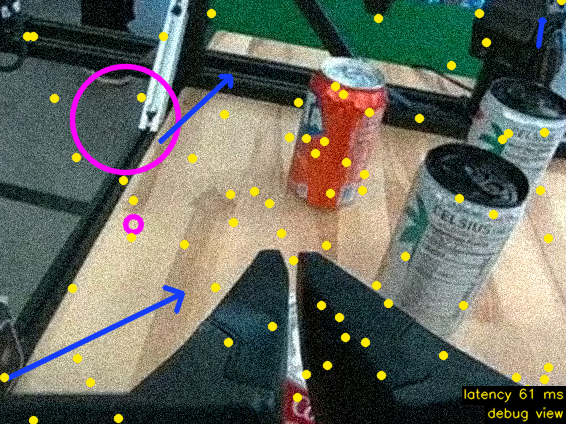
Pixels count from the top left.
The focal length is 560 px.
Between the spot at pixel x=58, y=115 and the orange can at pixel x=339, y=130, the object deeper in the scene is the spot at pixel x=58, y=115.
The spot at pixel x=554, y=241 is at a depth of 0.529 m.
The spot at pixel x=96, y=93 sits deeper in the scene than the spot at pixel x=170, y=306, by 1.898 m.
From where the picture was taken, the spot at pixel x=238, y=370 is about 0.063 m away.
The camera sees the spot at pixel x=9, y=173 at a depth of 1.782 m.
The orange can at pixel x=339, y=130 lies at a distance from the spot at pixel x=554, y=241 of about 0.240 m.
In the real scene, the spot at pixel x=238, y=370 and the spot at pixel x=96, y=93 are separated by 2.414 m, point to point.
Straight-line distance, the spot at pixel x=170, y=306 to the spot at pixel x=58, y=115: 1.944 m.
